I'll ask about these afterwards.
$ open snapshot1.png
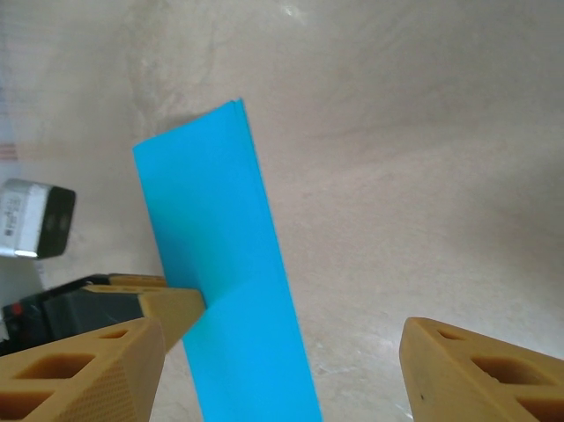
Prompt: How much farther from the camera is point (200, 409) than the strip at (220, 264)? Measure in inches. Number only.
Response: 2.5

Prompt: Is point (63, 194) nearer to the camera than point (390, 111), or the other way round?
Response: point (390, 111)

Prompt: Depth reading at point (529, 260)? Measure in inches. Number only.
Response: 4.0

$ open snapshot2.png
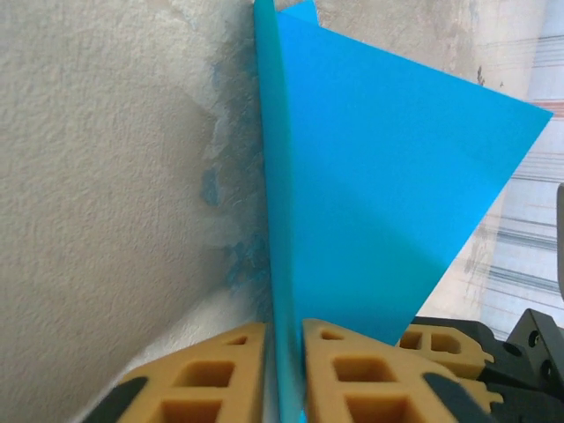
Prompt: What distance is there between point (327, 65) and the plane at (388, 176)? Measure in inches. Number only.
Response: 1.5

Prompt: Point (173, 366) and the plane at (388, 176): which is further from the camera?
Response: plane at (388, 176)

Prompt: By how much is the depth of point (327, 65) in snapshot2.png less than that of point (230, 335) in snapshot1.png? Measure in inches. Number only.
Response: 4.4

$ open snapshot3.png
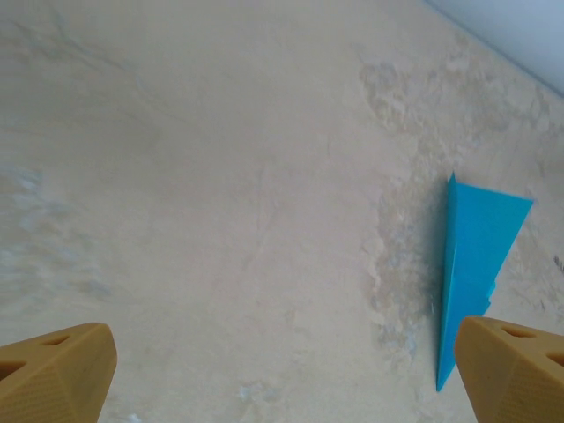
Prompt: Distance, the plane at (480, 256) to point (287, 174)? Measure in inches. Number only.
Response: 8.1

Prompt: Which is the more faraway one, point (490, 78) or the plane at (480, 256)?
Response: point (490, 78)

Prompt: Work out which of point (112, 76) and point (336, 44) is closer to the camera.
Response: point (112, 76)

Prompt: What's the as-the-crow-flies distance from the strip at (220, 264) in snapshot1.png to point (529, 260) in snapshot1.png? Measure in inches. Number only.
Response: 6.0

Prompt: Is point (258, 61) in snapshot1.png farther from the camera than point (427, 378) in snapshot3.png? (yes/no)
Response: No

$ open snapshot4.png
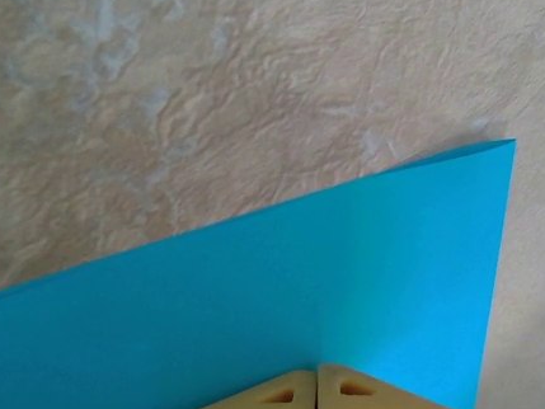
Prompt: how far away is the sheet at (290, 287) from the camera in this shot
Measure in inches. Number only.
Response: 3.2

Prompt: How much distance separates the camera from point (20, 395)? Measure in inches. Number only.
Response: 2.5

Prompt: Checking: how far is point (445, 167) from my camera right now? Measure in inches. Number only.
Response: 3.5

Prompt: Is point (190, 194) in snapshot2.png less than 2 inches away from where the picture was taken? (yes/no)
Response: No

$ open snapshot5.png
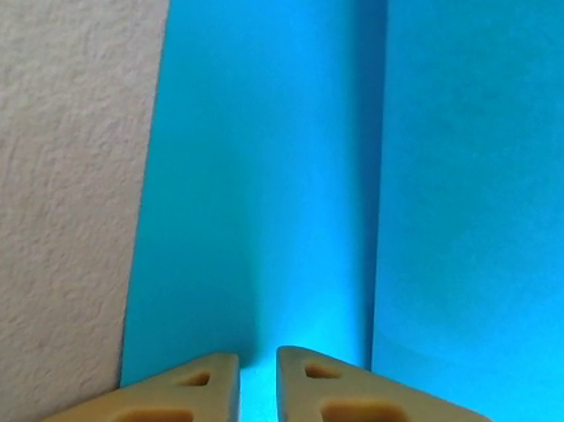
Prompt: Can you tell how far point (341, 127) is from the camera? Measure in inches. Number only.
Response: 3.5

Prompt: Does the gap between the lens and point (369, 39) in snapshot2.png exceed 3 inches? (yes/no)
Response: Yes

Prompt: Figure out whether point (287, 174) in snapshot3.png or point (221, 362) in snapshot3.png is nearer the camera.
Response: point (221, 362) in snapshot3.png

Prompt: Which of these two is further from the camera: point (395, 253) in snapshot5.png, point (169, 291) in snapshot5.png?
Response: point (395, 253) in snapshot5.png

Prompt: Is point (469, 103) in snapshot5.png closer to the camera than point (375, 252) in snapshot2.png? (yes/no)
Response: Yes

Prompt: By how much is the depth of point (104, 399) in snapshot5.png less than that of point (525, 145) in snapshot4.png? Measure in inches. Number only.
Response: 1.2

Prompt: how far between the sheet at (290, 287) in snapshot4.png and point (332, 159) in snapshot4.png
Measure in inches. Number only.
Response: 0.9

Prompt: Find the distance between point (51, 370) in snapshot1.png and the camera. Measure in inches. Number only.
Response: 2.8

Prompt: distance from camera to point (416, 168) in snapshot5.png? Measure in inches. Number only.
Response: 3.7

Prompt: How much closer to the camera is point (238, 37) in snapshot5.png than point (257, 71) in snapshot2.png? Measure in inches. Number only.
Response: 1.4

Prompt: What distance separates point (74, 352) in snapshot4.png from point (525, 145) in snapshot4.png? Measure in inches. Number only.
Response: 3.7

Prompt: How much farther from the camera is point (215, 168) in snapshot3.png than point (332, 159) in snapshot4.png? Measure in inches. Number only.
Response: 7.4

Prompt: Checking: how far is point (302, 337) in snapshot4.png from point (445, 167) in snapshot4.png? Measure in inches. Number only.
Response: 1.6

